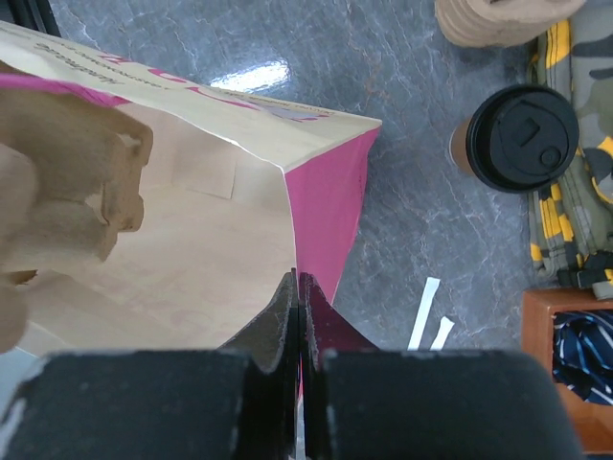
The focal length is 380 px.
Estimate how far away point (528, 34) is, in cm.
31.1
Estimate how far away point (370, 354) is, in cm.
3.4
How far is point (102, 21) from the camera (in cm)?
38.6
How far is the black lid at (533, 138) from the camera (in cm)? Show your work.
Actual size ≈ 8.5 cm
Endpoints: (466, 138), (578, 138)
Apparent size = 578 - 466 = 112 px
Depth = focal length × actual size / apparent size = 380 × 8.5 / 112 = 28.8 cm
